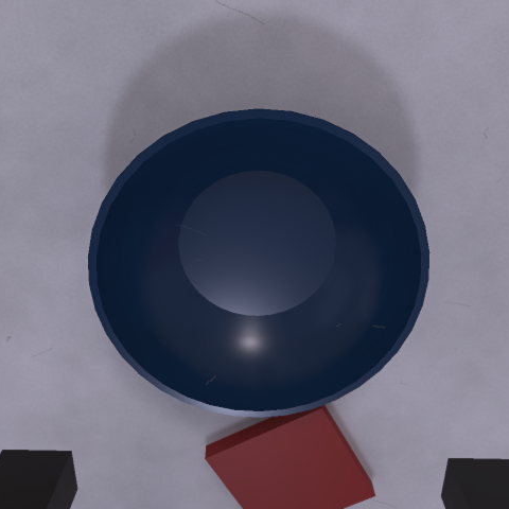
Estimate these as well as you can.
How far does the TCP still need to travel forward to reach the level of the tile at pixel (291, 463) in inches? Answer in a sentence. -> I'd say 5.1 inches.
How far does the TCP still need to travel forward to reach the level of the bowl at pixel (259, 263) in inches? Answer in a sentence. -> I'd say 5.3 inches.
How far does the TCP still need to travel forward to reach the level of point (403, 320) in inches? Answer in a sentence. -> I'd say 4.1 inches.
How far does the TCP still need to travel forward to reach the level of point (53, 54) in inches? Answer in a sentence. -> I'd say 5.3 inches.
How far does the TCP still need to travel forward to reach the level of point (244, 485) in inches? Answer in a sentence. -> I'd say 5.0 inches.
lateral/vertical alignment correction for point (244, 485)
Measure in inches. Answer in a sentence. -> Correction is 0.3 inches left and 5.4 inches down.
